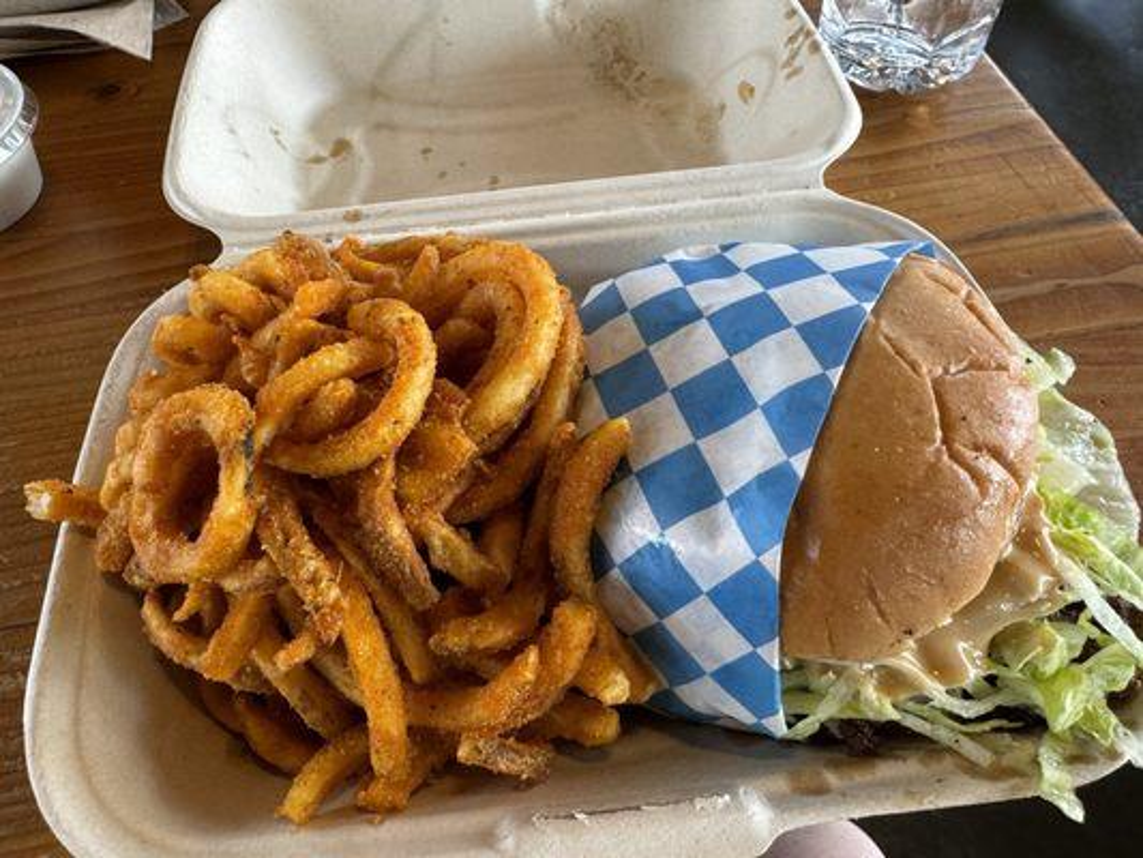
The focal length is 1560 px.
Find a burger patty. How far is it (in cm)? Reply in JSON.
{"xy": [886, 730], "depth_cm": 36.0}
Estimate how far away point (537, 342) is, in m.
0.36
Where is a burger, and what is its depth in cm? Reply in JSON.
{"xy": [961, 548], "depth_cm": 34.0}
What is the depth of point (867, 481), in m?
0.34
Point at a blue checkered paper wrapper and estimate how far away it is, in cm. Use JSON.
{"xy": [717, 449], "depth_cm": 35.8}
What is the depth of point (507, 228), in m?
0.44
